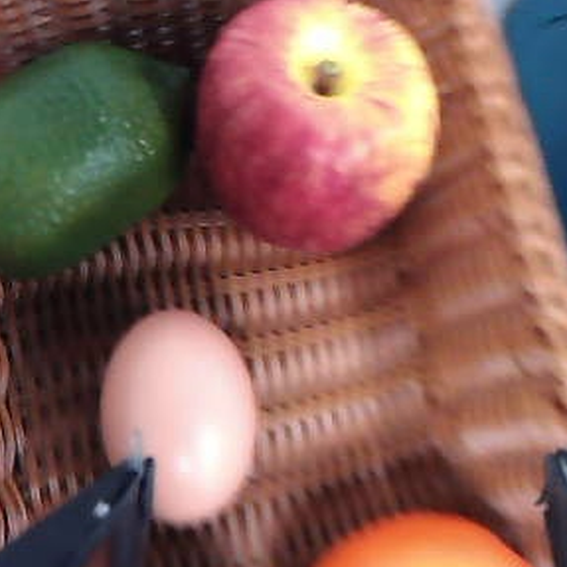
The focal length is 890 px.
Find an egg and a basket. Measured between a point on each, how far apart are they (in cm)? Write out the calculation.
Egg: at (176, 404), depth ≈ 24.4 cm
Basket: at (421, 360), depth ≈ 29.7 cm
Difference across the image ≈ 7.1 cm
Depth difference = 29.7 - 24.4 = 5.3 cm
Total distance = √(difference across the image² + depth difference²) = √(7.1² + 5.3²) = 8.9 cm
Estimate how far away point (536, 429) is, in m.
0.261
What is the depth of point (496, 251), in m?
0.267
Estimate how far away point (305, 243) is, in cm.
26.4
